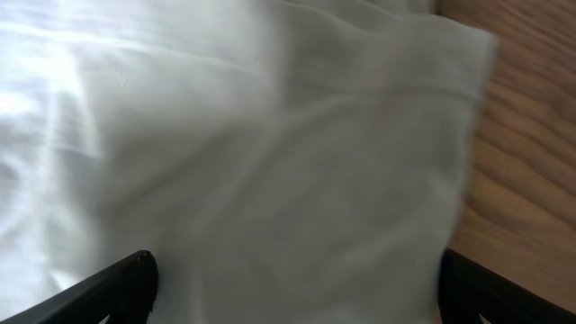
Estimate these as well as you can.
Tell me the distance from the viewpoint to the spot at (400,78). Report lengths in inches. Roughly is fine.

About 6 in.

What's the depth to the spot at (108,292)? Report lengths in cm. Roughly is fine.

About 7 cm.

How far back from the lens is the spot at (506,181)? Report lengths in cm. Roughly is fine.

About 16 cm.

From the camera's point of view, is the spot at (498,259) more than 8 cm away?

Yes.

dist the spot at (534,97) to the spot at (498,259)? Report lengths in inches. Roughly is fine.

About 4 in.

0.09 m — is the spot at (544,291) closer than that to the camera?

No.

